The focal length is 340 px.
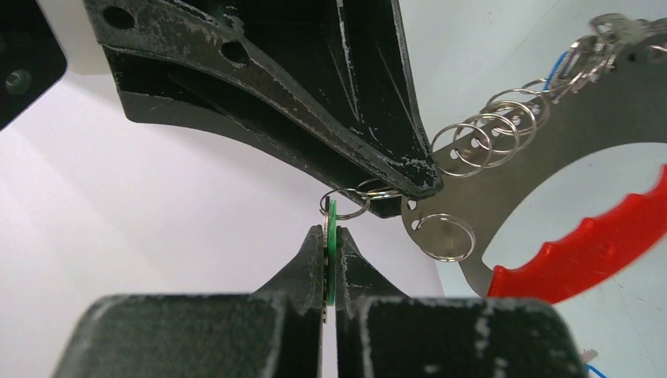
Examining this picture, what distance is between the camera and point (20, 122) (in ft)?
2.039

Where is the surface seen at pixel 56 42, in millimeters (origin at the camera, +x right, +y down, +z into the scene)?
(-103, -54, 123)

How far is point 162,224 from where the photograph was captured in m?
0.639

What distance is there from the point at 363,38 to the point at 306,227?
581mm

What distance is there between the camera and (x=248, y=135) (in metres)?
0.142

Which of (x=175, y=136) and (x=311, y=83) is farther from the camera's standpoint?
(x=175, y=136)

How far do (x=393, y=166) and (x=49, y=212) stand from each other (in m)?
0.720

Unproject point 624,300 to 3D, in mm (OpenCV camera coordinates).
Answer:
(303, 116, 351)

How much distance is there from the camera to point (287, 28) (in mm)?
125

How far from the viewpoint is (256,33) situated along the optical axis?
12.0cm

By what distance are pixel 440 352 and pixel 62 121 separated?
81.8 centimetres

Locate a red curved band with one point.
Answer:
(598, 243)

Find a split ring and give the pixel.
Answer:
(346,202)

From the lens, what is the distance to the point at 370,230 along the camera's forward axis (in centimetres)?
72.3

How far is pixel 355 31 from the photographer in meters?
0.135

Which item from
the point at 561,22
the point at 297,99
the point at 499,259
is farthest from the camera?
the point at 499,259

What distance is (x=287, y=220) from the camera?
691mm

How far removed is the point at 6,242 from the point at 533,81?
0.843 m

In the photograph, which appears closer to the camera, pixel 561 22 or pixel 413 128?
pixel 413 128
